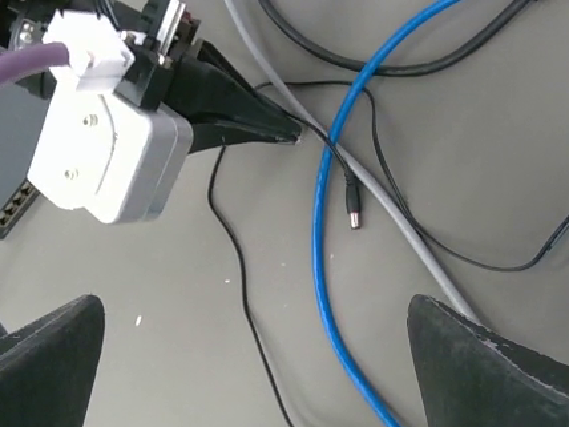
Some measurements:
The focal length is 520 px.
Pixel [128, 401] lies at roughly 39.5 cm from the camera.
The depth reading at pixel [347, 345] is 31.0 cm.
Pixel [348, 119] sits 32.2 cm from the camera.
